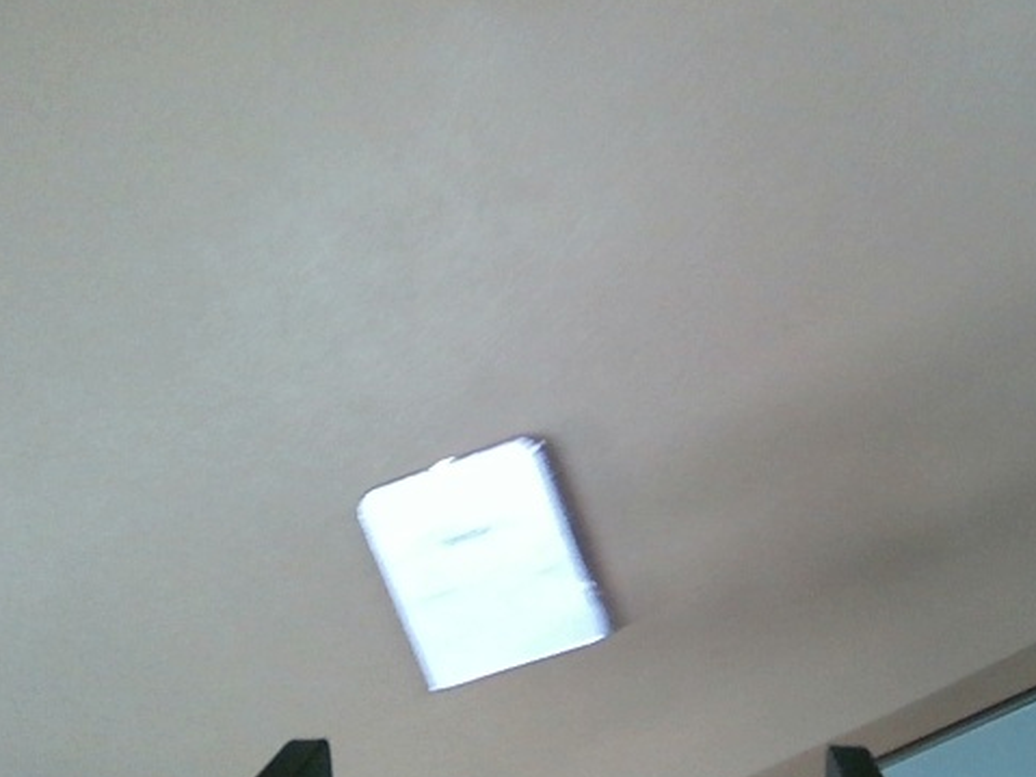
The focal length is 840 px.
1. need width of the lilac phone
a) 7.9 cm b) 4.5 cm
a
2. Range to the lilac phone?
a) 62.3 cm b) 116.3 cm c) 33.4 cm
c
